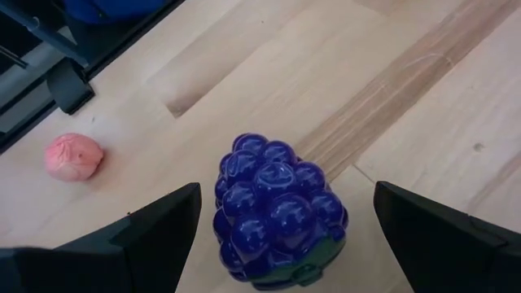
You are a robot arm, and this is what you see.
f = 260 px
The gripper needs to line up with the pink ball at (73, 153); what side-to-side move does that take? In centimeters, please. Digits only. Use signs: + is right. -11.9
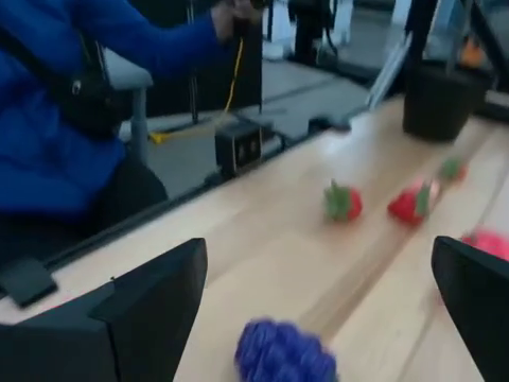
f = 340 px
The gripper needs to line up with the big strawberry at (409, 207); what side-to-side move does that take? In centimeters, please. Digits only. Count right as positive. 10.5
